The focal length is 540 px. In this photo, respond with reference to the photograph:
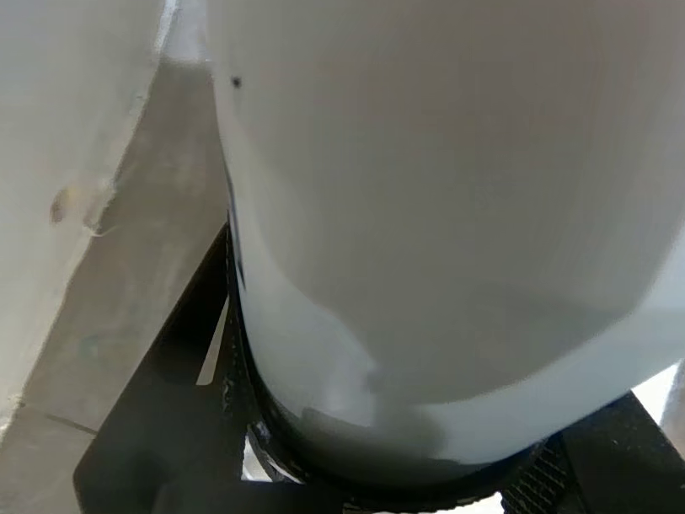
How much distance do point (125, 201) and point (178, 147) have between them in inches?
1.66

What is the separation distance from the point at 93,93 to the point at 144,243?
8.2 cm

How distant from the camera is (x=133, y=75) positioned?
0.295 metres

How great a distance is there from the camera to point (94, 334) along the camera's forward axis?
28.0cm

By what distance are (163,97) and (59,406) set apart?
17.8 cm

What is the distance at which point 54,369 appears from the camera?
27.4 cm

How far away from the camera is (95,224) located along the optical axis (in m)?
0.287

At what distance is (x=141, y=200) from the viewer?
29.3 cm

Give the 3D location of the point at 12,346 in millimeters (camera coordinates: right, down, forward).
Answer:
(-167, 45, 264)

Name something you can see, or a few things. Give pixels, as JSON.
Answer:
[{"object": "white container", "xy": [464, 165]}]

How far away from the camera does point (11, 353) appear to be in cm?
26.4

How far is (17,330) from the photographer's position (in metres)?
0.263

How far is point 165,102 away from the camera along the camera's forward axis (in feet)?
0.999

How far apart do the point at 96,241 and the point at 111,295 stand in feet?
0.100

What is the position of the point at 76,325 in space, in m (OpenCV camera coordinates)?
(-0.141, 0.036, 0.279)
